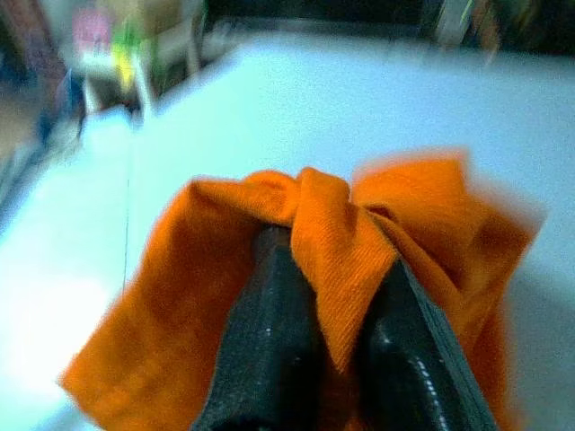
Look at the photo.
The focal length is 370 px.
[request] What's the distance between the surface at (123, 154) and the surface at (90, 206)? I need it in cm. Format: JSON
[reply] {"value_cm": 8.2}
[request] What's the camera's distance to the surface at (134, 373)? I need it in cm. Format: JSON
[reply] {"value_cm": 9.8}
[request] the surface at (90, 206) further than 70 cm from cam
Format: JSON
[reply] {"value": false}
